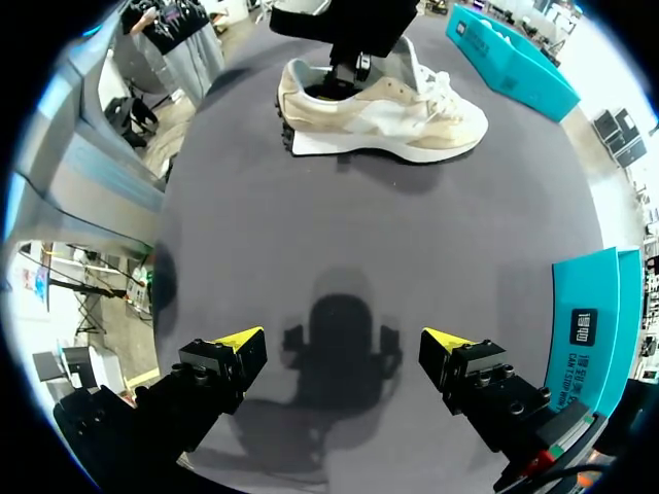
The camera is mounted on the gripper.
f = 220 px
measured depth of the sneaker at [383, 106]: 18.5 cm
measured depth of pixel [291, 427]: 20.2 cm
measured depth of pixel [242, 295]: 23.3 cm
